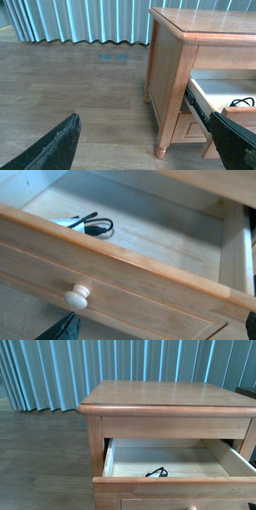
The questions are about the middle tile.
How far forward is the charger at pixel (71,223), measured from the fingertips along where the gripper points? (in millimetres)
217 millimeters.
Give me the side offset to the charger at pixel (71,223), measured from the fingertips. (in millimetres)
111 millimeters left.
